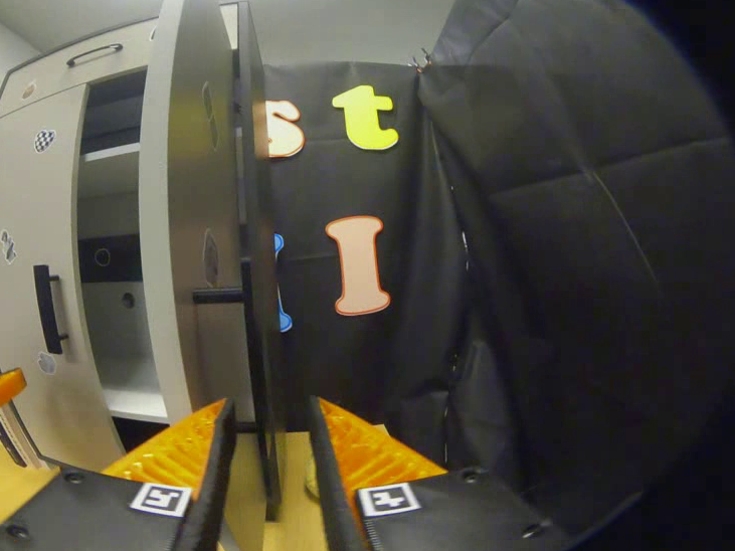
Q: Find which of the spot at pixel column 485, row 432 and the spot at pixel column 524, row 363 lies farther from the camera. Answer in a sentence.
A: The spot at pixel column 485, row 432 is deeper.
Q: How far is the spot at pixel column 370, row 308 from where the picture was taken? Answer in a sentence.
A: The spot at pixel column 370, row 308 sits about 95.8cm away.
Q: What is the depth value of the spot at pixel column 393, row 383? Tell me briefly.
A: Close to 99.2cm.
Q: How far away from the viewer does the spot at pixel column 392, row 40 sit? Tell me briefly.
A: Approximately 100.6cm.
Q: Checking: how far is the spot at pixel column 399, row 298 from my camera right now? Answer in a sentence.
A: That's 99.0cm.
